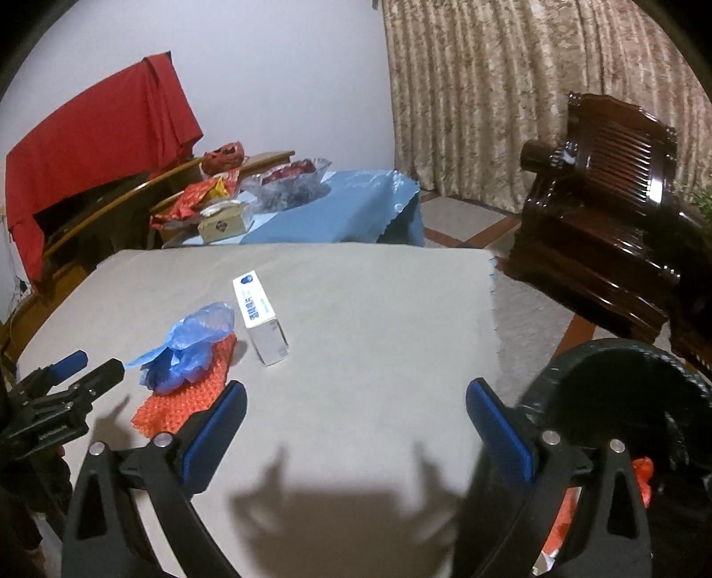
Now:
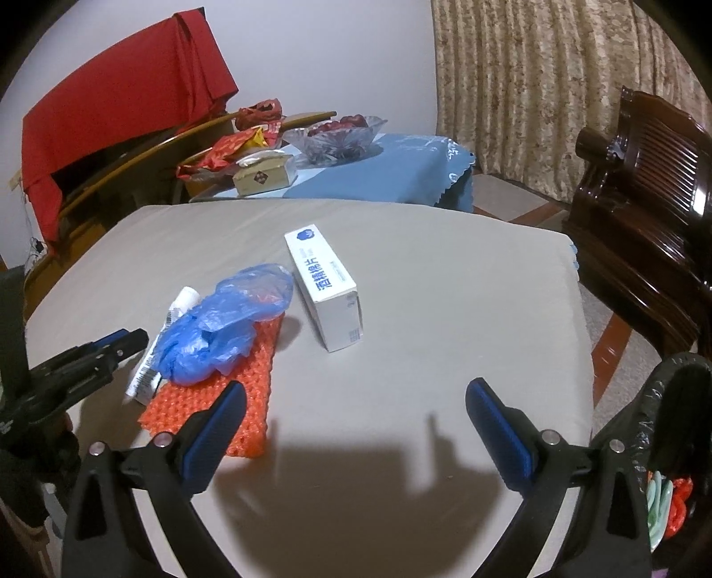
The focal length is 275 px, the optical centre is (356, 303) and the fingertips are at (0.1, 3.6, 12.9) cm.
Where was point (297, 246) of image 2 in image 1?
[240, 289]
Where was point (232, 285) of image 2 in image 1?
[194, 319]
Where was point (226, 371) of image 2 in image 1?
[192, 379]
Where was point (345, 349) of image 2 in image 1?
[278, 363]
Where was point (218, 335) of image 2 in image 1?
[185, 352]
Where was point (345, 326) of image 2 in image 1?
[273, 345]
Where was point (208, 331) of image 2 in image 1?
[179, 349]
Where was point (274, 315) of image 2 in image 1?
[222, 338]
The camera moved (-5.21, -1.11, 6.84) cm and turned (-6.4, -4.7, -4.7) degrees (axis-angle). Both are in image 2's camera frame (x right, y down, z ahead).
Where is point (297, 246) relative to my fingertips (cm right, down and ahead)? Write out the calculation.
In image 1: (240, 289)
Lens distortion: too large to triangulate
Estimated depth ≈ 21.9 cm
Right of the camera = (x - centre x) × depth / focal length = (297 - 356) × 21.9 / 275 = -4.7 cm
Down from the camera = (y - centre y) × depth / focal length = (246 - 303) × 21.9 / 275 = -4.5 cm
From the fingertips = (right, down, depth) - fingertips = (-4.7, -4.5, 21.9) - (0.1, 3.6, 12.9) = (-4.8, -8.1, 9.0) cm
Would closing now pinch that exact spot? no
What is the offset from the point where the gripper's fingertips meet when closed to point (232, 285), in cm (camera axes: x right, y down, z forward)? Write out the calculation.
In image 1: (194, 319)
Lens distortion: too large to triangulate
Estimated depth ≈ 17.8 cm
Right of the camera ≈ -8.7 cm
Down from the camera ≈ -1.2 cm
From the fingertips = (right, down, depth) - fingertips = (-8.7, -1.2, 17.8) - (0.1, 3.6, 12.9) = (-8.8, -4.8, 4.9) cm
Would closing now pinch that exact spot? no
